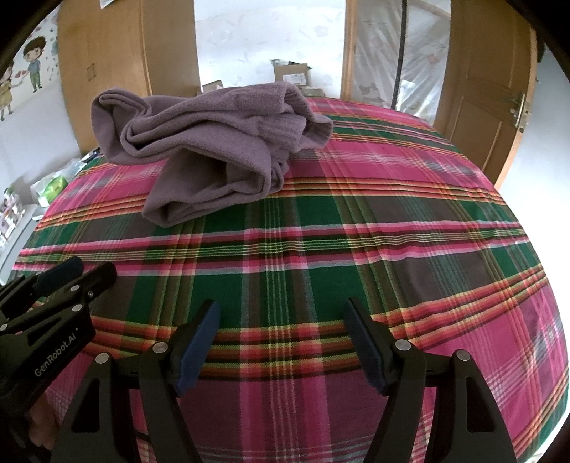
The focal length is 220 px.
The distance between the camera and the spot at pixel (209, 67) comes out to 106.9 centimeters.
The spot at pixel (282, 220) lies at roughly 17.3 centimeters from the camera.
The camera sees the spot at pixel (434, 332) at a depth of 10.8 centimeters.
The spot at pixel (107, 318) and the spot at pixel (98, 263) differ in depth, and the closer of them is the spot at pixel (107, 318).
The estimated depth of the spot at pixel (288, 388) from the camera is 9.5 centimeters.
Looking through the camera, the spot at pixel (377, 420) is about 7.9 centimeters away.
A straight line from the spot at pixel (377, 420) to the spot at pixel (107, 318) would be 18.2 centimeters long.
